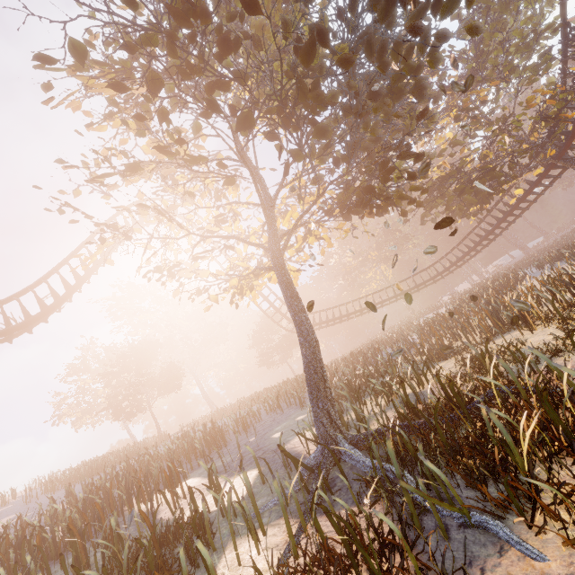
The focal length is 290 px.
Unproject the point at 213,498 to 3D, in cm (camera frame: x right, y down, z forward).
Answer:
(-177, 502, 685)

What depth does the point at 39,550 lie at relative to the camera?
6.45m

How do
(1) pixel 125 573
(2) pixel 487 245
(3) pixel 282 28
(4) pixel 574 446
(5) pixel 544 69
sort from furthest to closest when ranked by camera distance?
(2) pixel 487 245, (5) pixel 544 69, (3) pixel 282 28, (1) pixel 125 573, (4) pixel 574 446

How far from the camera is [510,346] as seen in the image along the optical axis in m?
9.41

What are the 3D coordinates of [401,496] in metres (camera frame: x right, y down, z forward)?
(1.66, 3.05, 4.20)

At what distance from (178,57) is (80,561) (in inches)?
429

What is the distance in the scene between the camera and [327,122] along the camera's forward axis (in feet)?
22.4

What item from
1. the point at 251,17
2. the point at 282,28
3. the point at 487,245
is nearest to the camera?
the point at 282,28

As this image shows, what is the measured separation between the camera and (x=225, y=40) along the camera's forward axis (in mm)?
5328

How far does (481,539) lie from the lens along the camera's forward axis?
2.90 meters

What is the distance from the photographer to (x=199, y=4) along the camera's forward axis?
504 centimetres

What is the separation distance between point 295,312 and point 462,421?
414 centimetres

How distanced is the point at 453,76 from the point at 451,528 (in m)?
22.4

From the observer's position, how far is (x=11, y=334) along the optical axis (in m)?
14.0

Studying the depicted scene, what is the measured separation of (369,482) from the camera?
15.3 feet

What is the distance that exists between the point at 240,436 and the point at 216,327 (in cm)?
3539

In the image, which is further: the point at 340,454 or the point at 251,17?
the point at 251,17

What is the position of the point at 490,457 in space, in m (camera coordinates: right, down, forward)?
(2.80, 2.35, 3.97)

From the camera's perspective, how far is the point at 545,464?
350 centimetres

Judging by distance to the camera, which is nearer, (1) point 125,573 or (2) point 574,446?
(2) point 574,446

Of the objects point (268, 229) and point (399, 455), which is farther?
point (268, 229)

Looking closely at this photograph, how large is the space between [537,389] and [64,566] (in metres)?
8.62

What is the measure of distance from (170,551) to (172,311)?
148 ft
